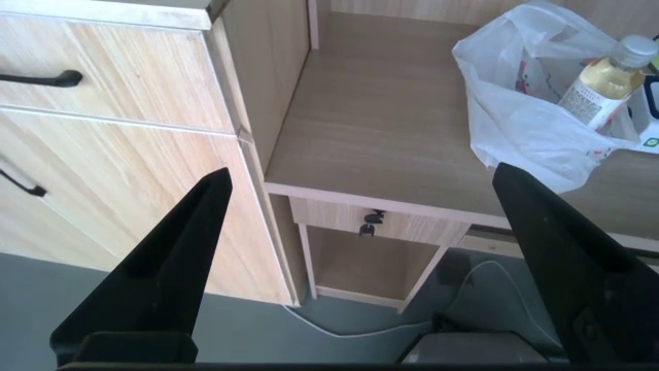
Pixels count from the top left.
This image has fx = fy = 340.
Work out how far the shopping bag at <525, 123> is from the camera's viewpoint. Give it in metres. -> About 0.445 metres.
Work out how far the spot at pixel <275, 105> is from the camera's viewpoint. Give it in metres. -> About 0.494 metres.
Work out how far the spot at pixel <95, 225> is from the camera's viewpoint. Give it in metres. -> About 0.703 metres.
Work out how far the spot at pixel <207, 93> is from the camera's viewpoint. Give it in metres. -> About 0.342 metres.
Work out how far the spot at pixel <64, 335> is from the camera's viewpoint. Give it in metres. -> About 0.067 metres.
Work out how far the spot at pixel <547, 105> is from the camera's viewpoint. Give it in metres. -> About 0.430 metres.
